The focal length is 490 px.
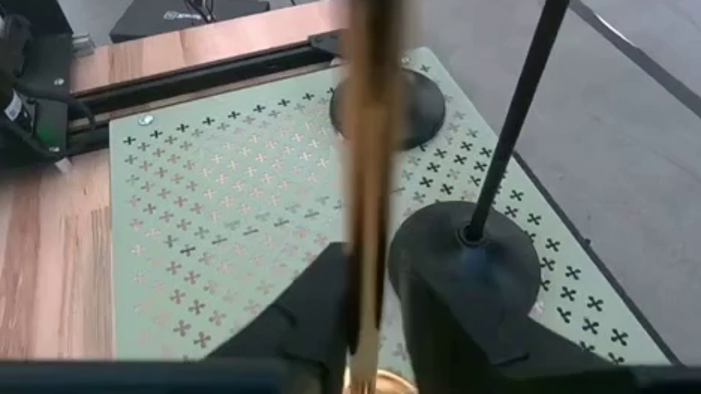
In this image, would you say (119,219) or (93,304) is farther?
(93,304)

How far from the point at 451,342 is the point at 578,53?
207.1cm

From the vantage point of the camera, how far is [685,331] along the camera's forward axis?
47.44 inches

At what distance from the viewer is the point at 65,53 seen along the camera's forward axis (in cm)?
52.3

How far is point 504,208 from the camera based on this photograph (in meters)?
0.238

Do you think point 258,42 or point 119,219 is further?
point 258,42

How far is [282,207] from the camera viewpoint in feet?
0.820

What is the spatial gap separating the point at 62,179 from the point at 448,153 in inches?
14.54

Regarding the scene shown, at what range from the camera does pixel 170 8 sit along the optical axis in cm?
173.9

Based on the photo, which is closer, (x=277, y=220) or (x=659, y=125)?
(x=277, y=220)

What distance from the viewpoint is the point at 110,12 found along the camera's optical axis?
2032 mm

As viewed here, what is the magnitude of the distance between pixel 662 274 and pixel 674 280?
2.9cm

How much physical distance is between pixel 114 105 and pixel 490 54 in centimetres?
165.1

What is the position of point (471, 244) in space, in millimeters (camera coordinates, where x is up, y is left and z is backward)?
(-20, -50, -204)

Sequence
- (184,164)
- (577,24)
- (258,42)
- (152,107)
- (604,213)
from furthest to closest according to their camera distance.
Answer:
(577,24) > (604,213) > (258,42) > (152,107) > (184,164)

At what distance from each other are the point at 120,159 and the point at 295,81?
0.383ft

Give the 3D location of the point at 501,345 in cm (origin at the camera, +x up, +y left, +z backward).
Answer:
(-1.9, -1.9, -6.4)

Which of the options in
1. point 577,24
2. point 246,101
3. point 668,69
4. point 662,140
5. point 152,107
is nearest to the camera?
point 246,101

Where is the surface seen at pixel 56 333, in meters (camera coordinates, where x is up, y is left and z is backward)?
(-0.101, 0.218, -0.352)

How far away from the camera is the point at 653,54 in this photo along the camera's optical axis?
73.13 inches

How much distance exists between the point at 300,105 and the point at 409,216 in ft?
0.345

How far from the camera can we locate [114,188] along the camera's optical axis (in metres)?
0.260

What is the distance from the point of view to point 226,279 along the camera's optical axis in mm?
225
